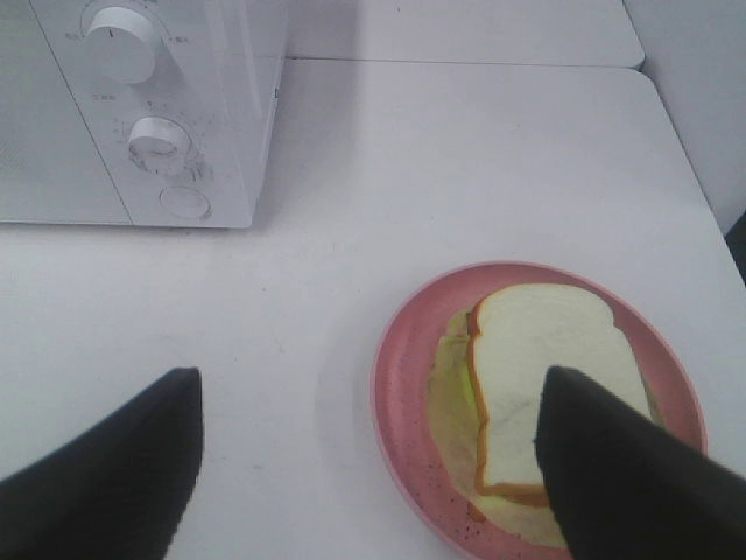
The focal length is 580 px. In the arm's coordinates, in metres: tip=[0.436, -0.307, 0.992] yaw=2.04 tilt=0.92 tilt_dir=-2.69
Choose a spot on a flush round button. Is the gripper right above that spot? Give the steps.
Flush round button: pixel (182, 201)
Going straight down, the gripper lands at: (354, 547)
Error right in the picture ≈ -0.129 m
Error up in the picture ≈ 0.229 m
Picture right, in the arm's axes = (cos(yaw), sin(yaw)) = (cos(2.04), sin(2.04)) = (-0.452, 0.892)
Picture up, in the arm's axes = (-sin(yaw), cos(yaw)) = (-0.892, -0.452)
Move = error right × picture right + error up × picture up = -0.129 × (-0.452, 0.892) + 0.229 × (-0.892, -0.452) = (-0.146, -0.219) m
New position = tip + move = (0.436, -0.307) + (-0.146, -0.219) = (0.290, -0.526) m
Length of the move = √((-0.146)² + (-0.219)²) = 0.263 m
Lined up (within 0.02 m)? 0.263 ≥ 0.02, so no
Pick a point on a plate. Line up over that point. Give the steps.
Plate: pixel (415, 329)
Going straight down, the gripper lands at: (354, 547)
Error right in the picture ≈ 0.042 m
Error up in the picture ≈ 0.137 m
Picture right, in the arm's axes = (cos(yaw), sin(yaw)) = (cos(2.04), sin(2.04)) = (-0.452, 0.892)
Picture up, in the arm's axes = (-sin(yaw), cos(yaw)) = (-0.892, -0.452)
Move = error right × picture right + error up × picture up = 0.042 × (-0.452, 0.892) + 0.137 × (-0.892, -0.452) = (-0.141, -0.024) m
New position = tip + move = (0.436, -0.307) + (-0.141, -0.024) = (0.295, -0.331) m
Length of the move = √((-0.141)² + (-0.024)²) = 0.143 m
Lined up already (within 0.02 m)? 0.143 ≥ 0.02, so no
